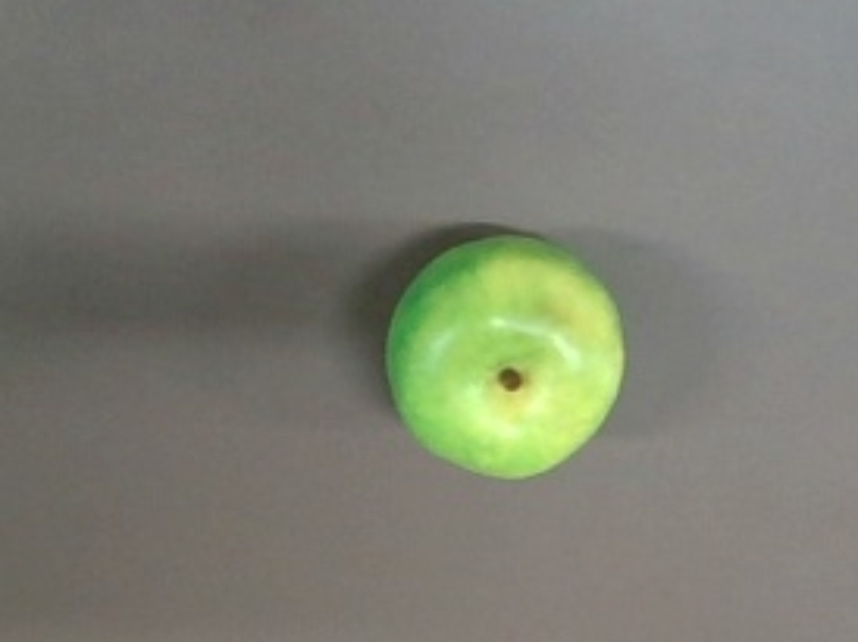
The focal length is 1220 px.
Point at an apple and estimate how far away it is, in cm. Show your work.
Pixel: (508, 330)
Opposite edges: (451, 462), (557, 249)
Apparent span = √((557 - 451)² + (462 - 249)²) = 238 px
Real span ≈ 8.1 cm
Distance from the camera = focal length · real span / apparent span = 1220 · 8.1 / 238 = 41.5 cm
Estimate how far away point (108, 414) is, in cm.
46.3
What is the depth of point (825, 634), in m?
0.523
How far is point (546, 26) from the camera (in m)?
0.416
